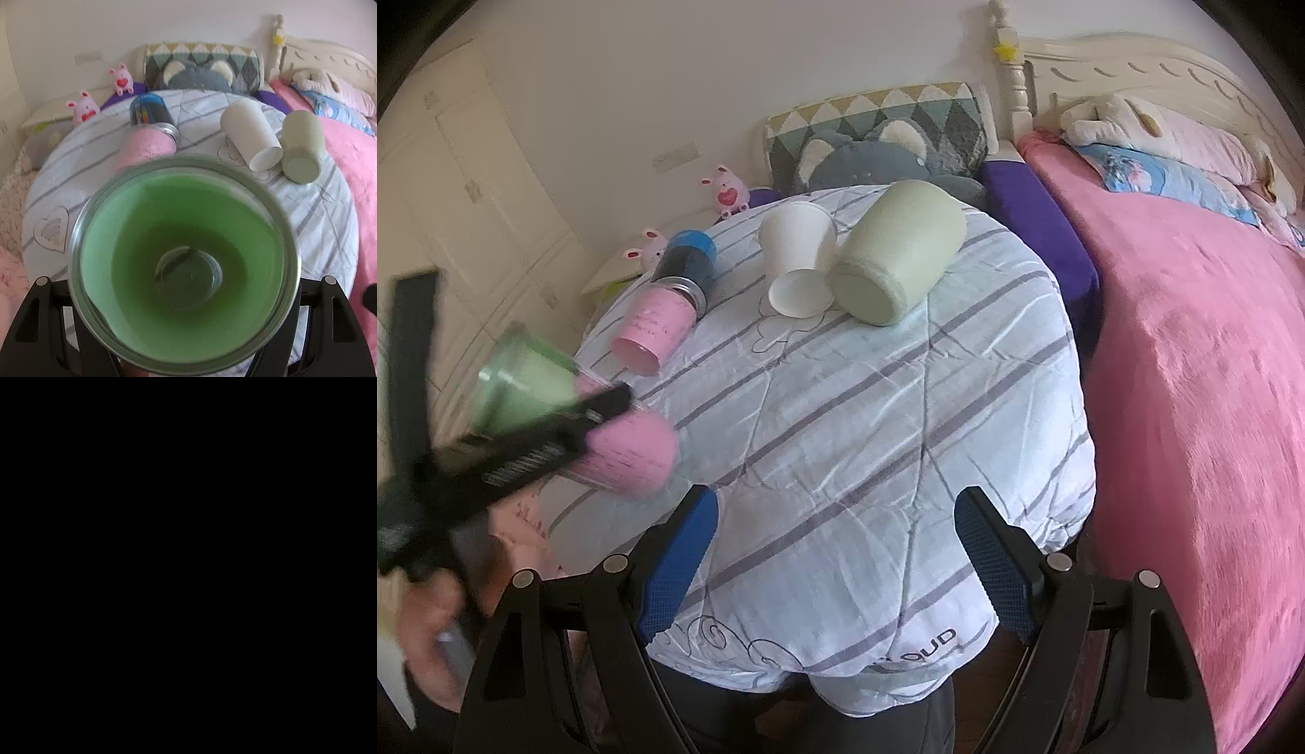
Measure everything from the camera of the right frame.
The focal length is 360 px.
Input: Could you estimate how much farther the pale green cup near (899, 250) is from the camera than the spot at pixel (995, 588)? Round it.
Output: 5 in
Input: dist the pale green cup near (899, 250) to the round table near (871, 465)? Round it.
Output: 5 in
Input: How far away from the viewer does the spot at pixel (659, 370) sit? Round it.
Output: 12 in
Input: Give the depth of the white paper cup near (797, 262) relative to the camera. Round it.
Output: 10 in
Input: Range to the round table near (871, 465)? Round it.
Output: 7 in
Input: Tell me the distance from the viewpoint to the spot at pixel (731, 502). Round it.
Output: 8 in
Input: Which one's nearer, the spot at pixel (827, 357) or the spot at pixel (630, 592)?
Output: the spot at pixel (630, 592)
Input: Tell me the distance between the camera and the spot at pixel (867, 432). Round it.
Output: 8 in
